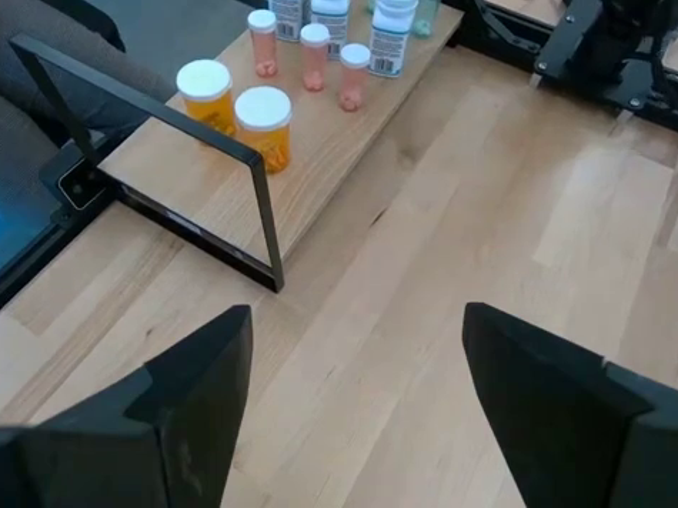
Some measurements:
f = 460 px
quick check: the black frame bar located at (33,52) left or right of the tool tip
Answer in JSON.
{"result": "left"}
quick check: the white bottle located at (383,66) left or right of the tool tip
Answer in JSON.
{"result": "right"}
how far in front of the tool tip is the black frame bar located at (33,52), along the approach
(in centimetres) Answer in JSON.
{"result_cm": 22.8}
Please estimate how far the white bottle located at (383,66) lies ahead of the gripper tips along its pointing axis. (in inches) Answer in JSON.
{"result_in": 16.6}
